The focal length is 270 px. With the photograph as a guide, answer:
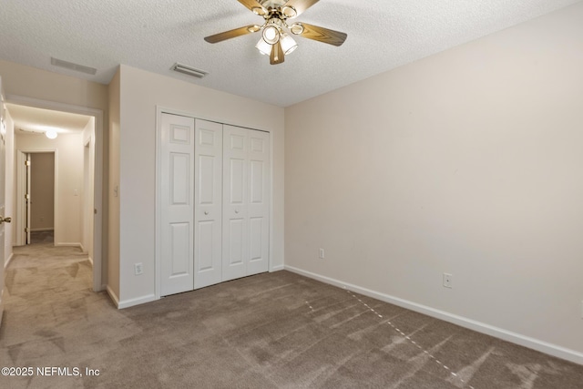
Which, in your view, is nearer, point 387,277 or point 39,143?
point 387,277

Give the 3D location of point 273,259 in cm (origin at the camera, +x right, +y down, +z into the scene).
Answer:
(-27, 98, 414)

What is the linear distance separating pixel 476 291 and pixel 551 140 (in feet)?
4.32

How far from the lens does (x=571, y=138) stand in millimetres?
1937

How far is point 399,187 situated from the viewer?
2865 mm

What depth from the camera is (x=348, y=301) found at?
9.78ft

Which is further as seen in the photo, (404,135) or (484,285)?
(404,135)

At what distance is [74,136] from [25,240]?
2.48 metres

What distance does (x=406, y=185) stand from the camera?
2807mm

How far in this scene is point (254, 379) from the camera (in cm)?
172

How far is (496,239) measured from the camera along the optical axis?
225cm

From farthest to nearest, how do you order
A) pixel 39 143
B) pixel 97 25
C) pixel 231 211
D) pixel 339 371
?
1. pixel 39 143
2. pixel 231 211
3. pixel 97 25
4. pixel 339 371

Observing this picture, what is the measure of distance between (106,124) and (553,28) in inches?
172

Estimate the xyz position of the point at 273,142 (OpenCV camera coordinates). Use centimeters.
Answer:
(-27, -79, 415)

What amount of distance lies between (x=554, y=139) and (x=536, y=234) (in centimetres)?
71

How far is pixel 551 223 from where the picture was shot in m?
2.01

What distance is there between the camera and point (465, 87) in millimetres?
2420

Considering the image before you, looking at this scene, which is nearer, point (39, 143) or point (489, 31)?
point (489, 31)

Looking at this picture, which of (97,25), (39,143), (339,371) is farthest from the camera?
(39,143)

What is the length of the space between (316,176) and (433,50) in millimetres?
1898

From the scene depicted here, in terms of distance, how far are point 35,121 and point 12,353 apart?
4.44m

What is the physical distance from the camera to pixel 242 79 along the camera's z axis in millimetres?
3191

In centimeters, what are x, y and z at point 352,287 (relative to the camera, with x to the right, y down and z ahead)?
(74, 111, 328)
